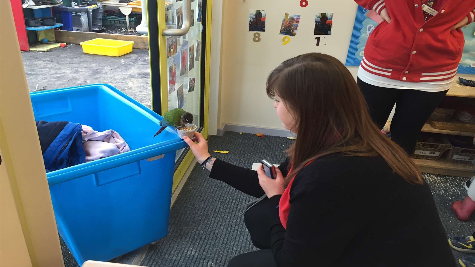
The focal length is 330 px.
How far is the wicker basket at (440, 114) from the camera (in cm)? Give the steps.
Opposite edges: (429, 119), (454, 110)
Physical size ~ 15.2 cm
Size in pixels = sqrt((454 - 429)**2 + (119 - 110)**2) = 27 px
Depth = focal length * physical size / size in pixels = 330 * 15.2 / 27 = 185.8 cm
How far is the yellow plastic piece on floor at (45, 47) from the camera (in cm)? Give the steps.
Opposite edges: (29, 48), (60, 46)
Physical size ~ 38.6 cm
Size in pixels = sqrt((60 - 29)**2 + (48 - 46)**2) = 31 px
Depth = focal length * physical size / size in pixels = 330 * 38.6 / 31 = 410.9 cm
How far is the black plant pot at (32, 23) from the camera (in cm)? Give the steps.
Opposite edges: (25, 22), (41, 22)
Physical size ~ 19.0 cm
Size in pixels = 41 - 25 = 16 px
Depth = focal length * physical size / size in pixels = 330 * 19.0 / 16 = 391.9 cm
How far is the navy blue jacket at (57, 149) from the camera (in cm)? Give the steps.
Opposite edges: (59, 121), (59, 169)
Physical size ~ 16.0 cm
Size in pixels = 169 - 121 = 48 px
Depth = focal length * physical size / size in pixels = 330 * 16.0 / 48 = 110.0 cm
